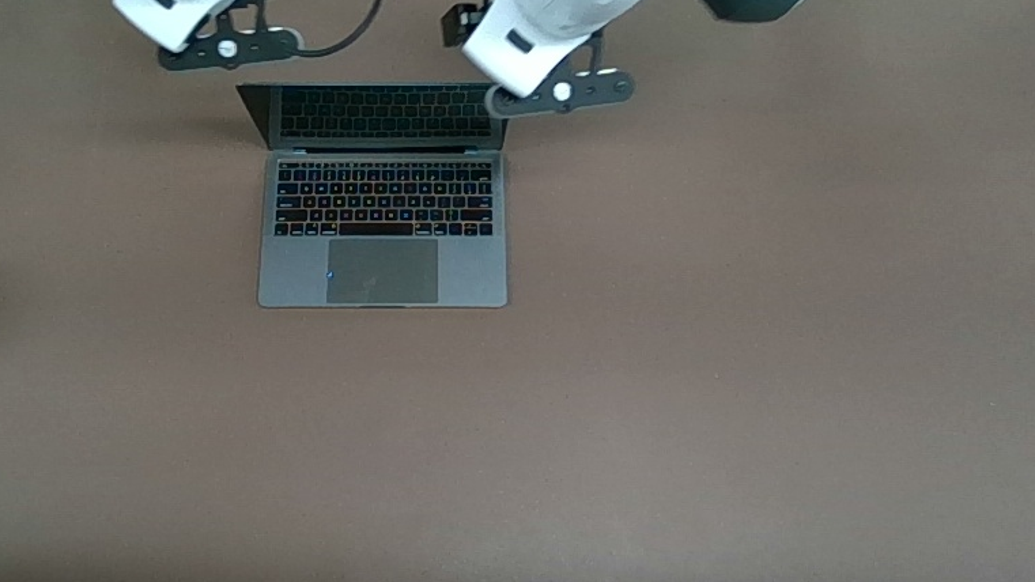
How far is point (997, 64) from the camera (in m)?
1.21
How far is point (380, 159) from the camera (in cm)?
114.6
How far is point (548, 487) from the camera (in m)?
1.03
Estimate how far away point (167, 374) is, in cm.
106.6
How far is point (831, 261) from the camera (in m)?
1.11
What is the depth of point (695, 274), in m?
1.11
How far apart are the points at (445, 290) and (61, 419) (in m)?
0.48
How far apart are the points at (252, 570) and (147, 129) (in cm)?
57.8
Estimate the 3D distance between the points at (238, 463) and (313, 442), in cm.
8.9
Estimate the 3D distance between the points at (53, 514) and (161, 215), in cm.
37.9
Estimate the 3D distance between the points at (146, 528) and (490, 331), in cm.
45.9
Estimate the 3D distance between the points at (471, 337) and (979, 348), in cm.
61.7
